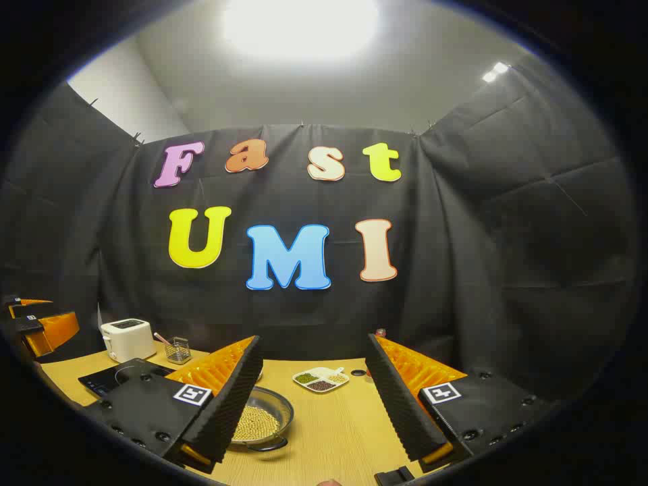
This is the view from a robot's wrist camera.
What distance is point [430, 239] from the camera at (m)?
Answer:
0.895 meters.
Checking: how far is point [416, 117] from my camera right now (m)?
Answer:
2.128 meters.
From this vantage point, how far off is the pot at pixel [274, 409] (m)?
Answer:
0.407 meters.
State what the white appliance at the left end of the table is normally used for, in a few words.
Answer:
Toasting bread.
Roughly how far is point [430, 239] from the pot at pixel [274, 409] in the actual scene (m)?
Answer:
0.942 meters.
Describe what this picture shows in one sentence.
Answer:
A fisheye view shows a gripper with black and orange fingers over a wooden table holding a toaster, a dark pan and a divided dish, with colourful letters spelling "Fast UMI" on a black curtain behind.
